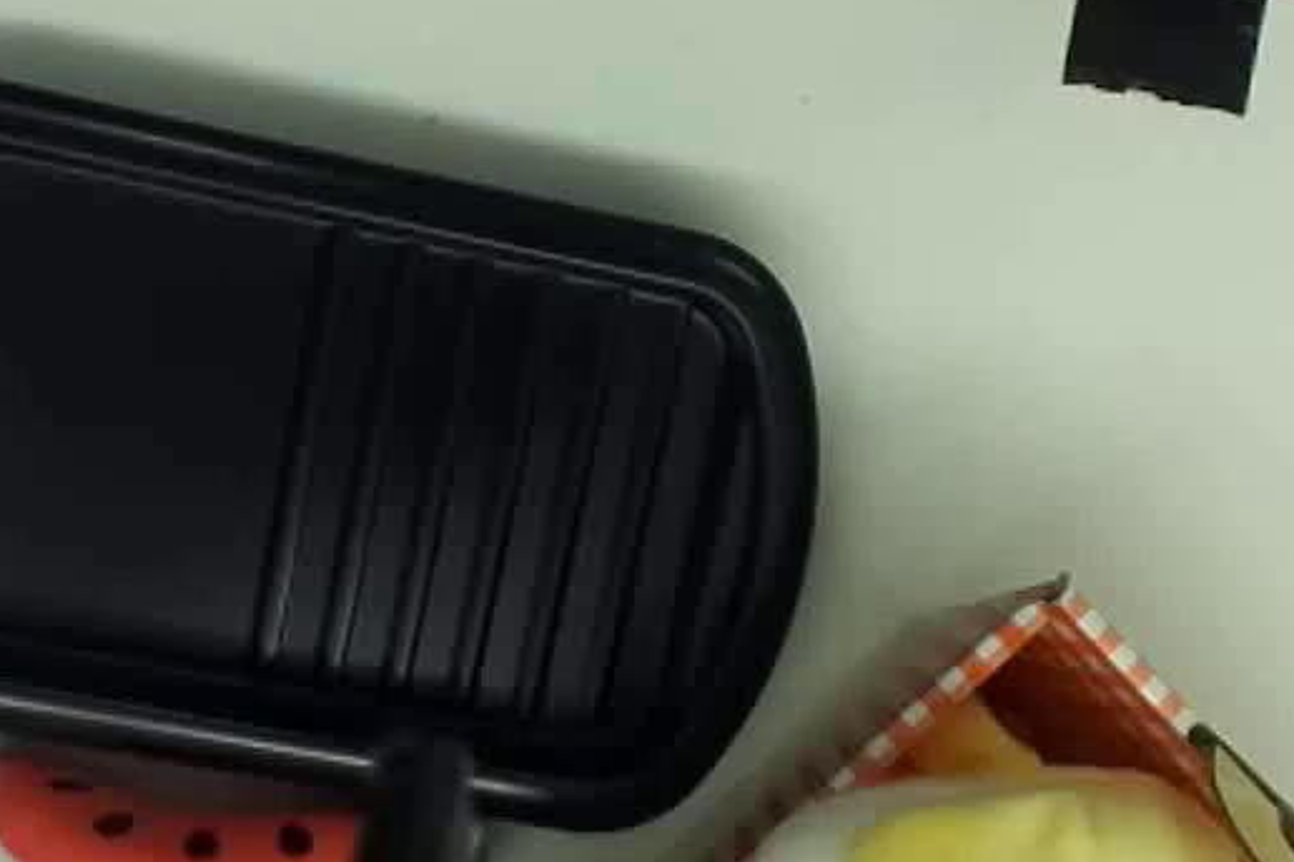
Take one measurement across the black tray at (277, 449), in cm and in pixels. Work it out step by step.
Physical size ≈ 15.2 cm
Edges: (208, 761), (338, 159)
Size in pixels = √((338 - 208)² + (761 - 159)²) = 616 px
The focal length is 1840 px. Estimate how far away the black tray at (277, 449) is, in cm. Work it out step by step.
Distance from the camera = focal length · physical size / size in pixels = 1840 · 15.2 / 616 = 45.4 cm
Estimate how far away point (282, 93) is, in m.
0.456
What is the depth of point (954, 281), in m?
0.478
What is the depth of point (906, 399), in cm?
48.2
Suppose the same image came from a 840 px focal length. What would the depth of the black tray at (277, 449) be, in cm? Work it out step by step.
Distance from the camera = focal length · physical size / size in pixels = 840 · 15.2 / 616 = 20.7 cm
